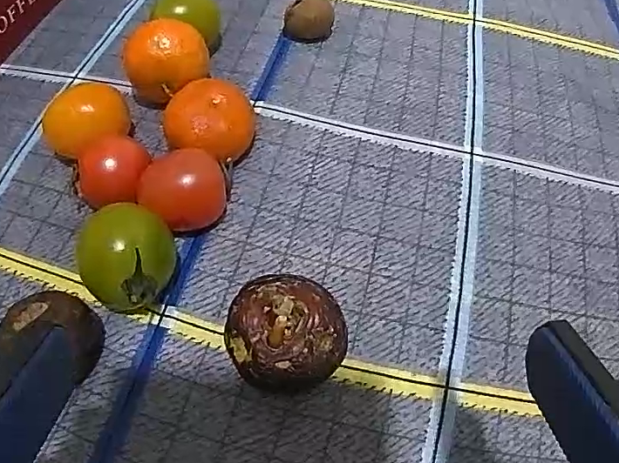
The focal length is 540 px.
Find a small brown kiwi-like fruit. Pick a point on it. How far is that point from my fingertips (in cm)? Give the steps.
Where the fingertips would meet: pixel (303, 315), depth ≈ 12.9 cm
Small brown kiwi-like fruit: pixel (287, 333), depth ≈ 15.8 cm
Forward = object depth − fingertip depth = 15.8 − 12.9 = 2.9 cm
Right of the fingertips ≈ -0.5 cm
Down from the fingertips ≈ 1.4 cm
Total distance = √(forward² + right² + down²) = √(2.9² + (-0.5)² + 1.4²) = 3.3 cm
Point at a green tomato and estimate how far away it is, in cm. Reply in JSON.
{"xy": [127, 255], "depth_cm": 16.7}
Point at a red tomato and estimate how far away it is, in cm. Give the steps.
Pixel: (185, 184)
Edges: (152, 162), (221, 215)
Size in pixels = √((221 − 152)² + (215 − 162)²) = 87 px
Actual size ≈ 3.2 cm
Distance from the camera = focal length × actual size ÷ size in pixels = 540 × 3.2 ÷ 87 = 19.9 cm
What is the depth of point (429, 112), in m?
0.253
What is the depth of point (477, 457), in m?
0.151
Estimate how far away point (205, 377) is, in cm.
17.2
